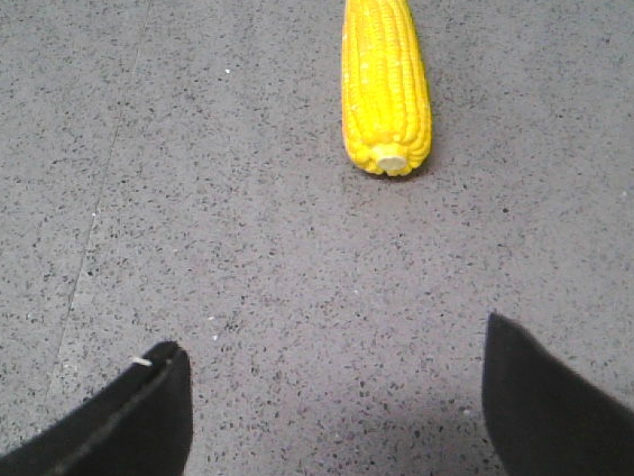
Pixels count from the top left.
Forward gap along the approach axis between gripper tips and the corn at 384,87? Approx. 22.2 cm
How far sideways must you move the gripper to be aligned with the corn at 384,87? Right 2.6 cm
